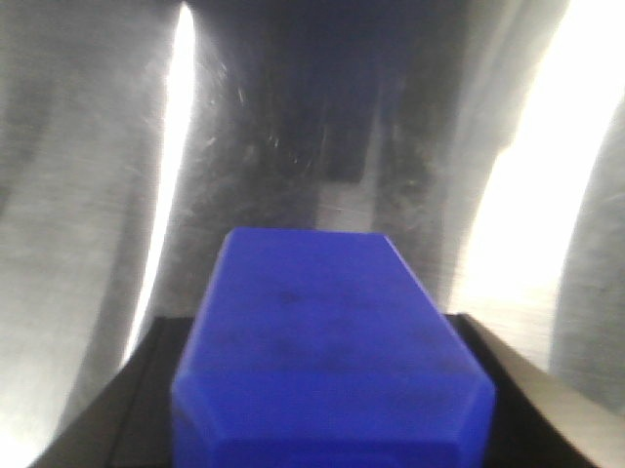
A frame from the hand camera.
**Depth estimate for the surface at (195, 182), please. Give it in mm. Tell me briefly.**
The surface at (195, 182) sits about 206 millimeters away.

**the depth at the surface at (392, 420)? Give it in mm. Tell me briefly.**
The depth is 60 millimeters.

**Give the depth of the surface at (426, 210) relative to the camera. Give it in mm. Tell me briefly.**
205 millimeters.

**distance the surface at (582, 272) and the surface at (543, 396)
Give it in mm. Tell me briefly.**
~158 millimeters

**Can you tell if the surface at (582, 272) is closer to the camera than the surface at (543, 396)? Answer yes or no.**
no

**Is distance camera to the surface at (13, 358) smaller than 400 millimeters? Answer yes or no.**
yes

